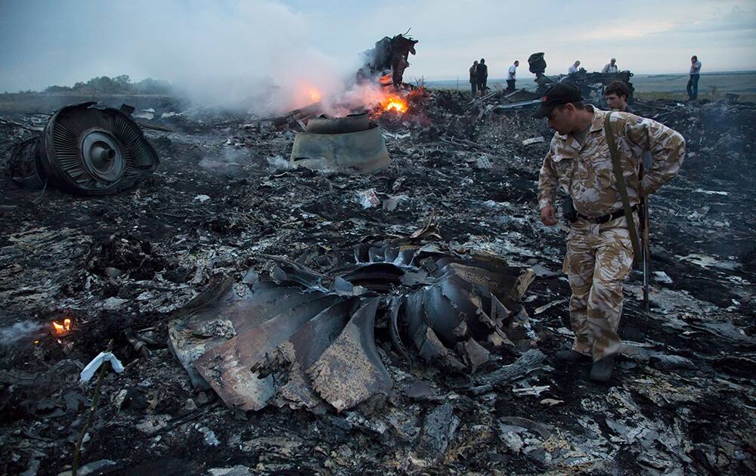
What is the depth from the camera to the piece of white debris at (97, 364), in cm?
296.3
